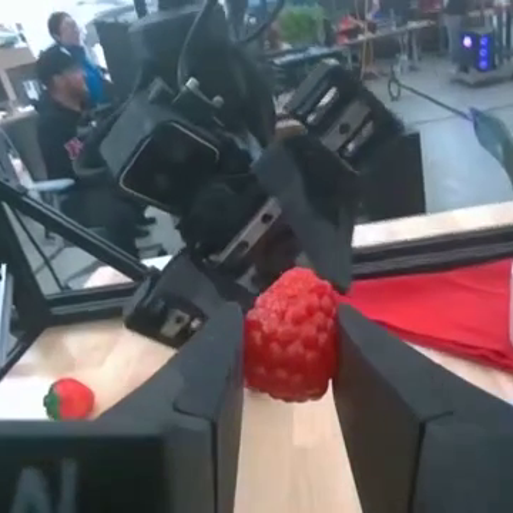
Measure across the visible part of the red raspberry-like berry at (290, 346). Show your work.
Physical size: about 3.0 cm
Edge pixels: (287, 401), (295, 267)
Apparent size = sqrt((295 - 287)^2 + (401 - 267)^2) = 134 px
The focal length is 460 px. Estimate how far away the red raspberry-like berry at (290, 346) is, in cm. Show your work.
Depth = focal length * physical size / apparent size = 460 * 3.0 / 134 = 10.3 cm
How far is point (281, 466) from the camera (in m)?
0.366
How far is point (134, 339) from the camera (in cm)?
59.2
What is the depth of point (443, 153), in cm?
348.5
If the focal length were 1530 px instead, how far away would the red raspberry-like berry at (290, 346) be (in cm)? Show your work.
Depth = focal length * physical size / apparent size = 1530 * 3.0 / 134 = 34.3 cm
